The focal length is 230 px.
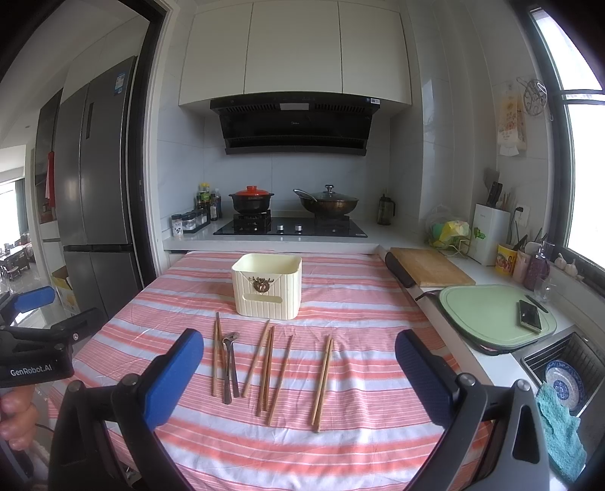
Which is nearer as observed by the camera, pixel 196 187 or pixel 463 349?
pixel 463 349

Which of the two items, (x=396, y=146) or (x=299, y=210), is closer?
(x=396, y=146)

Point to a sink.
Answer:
[580, 355]

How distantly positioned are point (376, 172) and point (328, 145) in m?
0.382

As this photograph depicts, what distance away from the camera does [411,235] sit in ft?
3.620

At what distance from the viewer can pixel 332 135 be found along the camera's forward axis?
1214mm

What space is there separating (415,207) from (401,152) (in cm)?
38.6

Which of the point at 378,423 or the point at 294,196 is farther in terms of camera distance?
the point at 294,196

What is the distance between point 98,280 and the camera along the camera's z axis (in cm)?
104.1

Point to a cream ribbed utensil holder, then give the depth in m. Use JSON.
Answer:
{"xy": [267, 285], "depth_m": 0.527}

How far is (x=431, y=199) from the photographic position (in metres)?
0.976

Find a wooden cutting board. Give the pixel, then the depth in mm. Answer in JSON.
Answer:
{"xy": [431, 266], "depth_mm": 686}

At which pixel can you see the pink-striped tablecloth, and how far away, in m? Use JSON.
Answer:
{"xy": [359, 434], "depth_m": 0.263}

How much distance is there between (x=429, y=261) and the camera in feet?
2.402

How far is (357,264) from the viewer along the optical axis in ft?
2.902

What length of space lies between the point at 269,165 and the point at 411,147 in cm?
88.4

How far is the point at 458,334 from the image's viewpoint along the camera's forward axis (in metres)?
0.382

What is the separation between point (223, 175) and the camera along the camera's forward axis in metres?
1.437

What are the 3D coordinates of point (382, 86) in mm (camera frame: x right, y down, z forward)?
(436, -902, 887)

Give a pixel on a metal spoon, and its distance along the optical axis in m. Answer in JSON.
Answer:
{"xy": [230, 365], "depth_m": 0.406}

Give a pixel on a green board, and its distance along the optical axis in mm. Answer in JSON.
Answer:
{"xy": [492, 317], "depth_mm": 400}

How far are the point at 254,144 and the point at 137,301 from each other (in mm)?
1105

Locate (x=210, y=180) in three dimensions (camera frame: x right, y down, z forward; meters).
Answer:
(-0.603, -0.551, 1.447)
